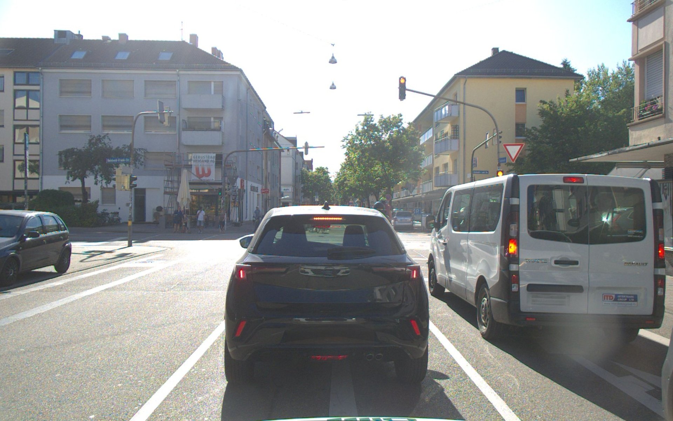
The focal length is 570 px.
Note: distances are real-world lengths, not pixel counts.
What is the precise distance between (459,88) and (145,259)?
117 ft

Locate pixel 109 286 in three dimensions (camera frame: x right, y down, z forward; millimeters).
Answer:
(-4642, 1517, 11304)

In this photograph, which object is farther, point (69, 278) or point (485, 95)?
point (485, 95)

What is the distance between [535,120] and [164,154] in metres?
31.0

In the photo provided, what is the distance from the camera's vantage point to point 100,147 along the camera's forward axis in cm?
3847

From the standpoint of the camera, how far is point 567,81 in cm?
4728

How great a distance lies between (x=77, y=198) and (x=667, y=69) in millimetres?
44360

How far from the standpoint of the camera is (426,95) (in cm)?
2227

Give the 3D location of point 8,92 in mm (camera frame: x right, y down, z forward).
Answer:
(-27420, -8953, 46511)

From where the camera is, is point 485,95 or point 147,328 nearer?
point 147,328

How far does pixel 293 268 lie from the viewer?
177 inches

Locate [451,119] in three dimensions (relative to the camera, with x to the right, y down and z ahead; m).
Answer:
(9.53, -7.29, 49.44)

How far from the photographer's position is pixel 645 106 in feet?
49.8

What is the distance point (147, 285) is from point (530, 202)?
318 inches

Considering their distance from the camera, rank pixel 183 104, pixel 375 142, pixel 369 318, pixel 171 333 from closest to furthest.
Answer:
1. pixel 369 318
2. pixel 171 333
3. pixel 183 104
4. pixel 375 142

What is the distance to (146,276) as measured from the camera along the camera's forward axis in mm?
13171

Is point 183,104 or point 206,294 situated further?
point 183,104

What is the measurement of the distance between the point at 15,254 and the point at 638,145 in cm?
1387

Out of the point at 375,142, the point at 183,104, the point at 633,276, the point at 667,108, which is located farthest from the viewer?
the point at 375,142

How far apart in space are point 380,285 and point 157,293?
6944 mm

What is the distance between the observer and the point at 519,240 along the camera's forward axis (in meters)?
6.28

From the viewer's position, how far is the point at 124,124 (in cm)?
4677

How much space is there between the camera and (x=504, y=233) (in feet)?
21.2
